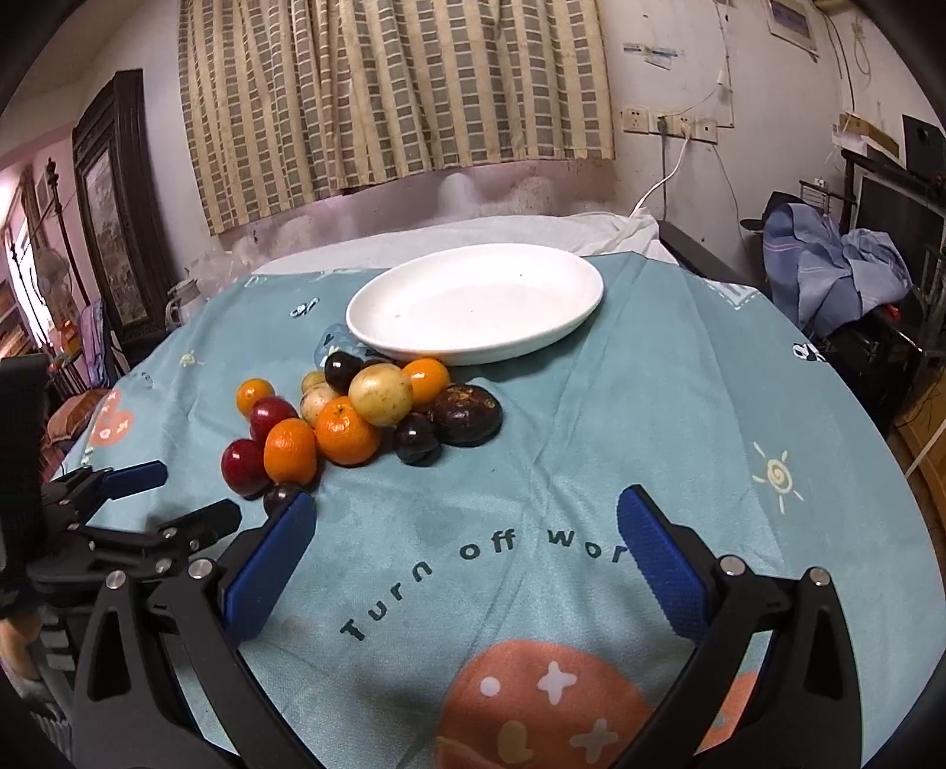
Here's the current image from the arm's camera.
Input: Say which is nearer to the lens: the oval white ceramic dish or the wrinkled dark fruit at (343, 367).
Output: the wrinkled dark fruit
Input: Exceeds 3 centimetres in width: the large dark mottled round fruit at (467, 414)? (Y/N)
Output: Y
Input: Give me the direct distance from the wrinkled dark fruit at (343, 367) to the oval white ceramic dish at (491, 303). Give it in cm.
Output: 18.5 centimetres
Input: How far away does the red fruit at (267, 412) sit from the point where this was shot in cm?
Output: 23.6 centimetres
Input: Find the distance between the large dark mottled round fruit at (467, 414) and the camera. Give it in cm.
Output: 22.7 centimetres
